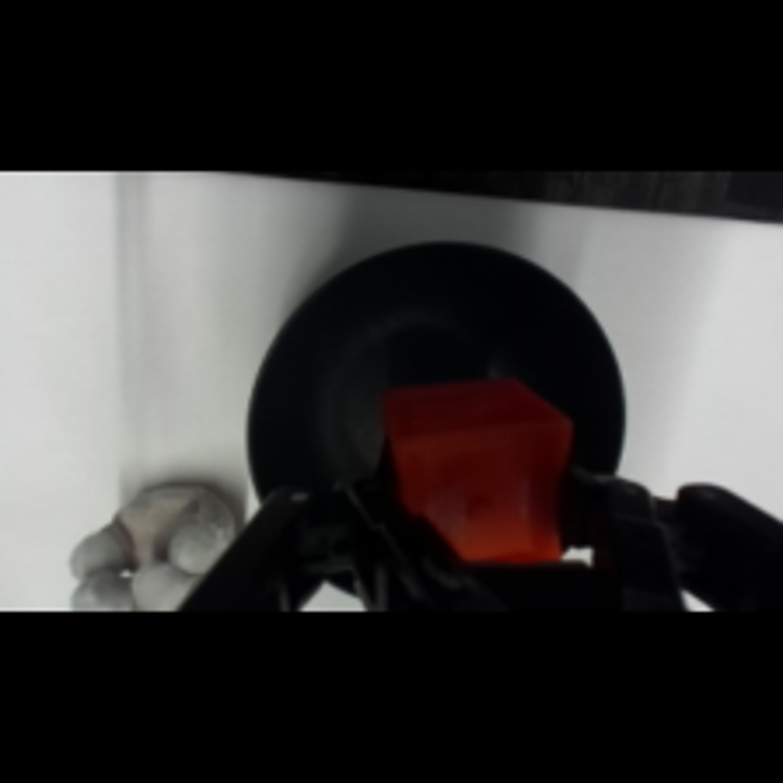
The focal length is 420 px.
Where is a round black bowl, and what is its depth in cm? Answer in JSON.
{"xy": [316, 375], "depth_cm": 22.1}
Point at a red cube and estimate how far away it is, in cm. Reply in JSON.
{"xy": [477, 470], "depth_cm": 12.2}
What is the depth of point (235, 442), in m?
0.244
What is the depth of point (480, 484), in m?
0.123
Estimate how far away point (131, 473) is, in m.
0.243
